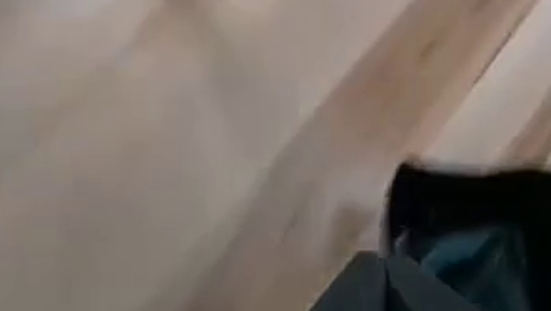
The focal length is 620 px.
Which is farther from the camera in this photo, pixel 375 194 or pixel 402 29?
pixel 402 29

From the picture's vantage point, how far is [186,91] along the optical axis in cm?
23.4

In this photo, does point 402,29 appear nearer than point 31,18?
No

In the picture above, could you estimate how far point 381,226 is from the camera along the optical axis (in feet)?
0.759

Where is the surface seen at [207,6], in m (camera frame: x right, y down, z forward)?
(-0.026, -0.058, 0.245)

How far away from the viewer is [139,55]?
0.235 m

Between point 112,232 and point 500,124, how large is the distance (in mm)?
160

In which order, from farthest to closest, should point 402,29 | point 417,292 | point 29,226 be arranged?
point 402,29 > point 29,226 > point 417,292

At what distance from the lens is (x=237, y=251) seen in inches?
8.65

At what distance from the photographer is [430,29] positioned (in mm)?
260

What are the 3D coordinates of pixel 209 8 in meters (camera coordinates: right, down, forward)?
(-0.025, -0.057, 0.245)

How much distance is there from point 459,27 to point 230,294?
149mm

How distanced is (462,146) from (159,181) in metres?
0.121

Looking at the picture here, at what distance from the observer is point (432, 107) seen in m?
0.250

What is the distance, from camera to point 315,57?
0.247 meters

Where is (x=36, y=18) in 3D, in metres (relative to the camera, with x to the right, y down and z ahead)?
(-0.085, -0.049, 0.232)

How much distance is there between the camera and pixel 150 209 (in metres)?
0.219

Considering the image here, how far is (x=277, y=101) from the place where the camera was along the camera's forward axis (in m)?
0.239

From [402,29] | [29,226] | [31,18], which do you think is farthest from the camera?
[402,29]

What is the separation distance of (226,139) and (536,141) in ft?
0.432

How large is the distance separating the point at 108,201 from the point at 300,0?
110 mm

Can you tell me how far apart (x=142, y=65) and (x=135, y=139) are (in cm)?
2.9

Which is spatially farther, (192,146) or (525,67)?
(525,67)
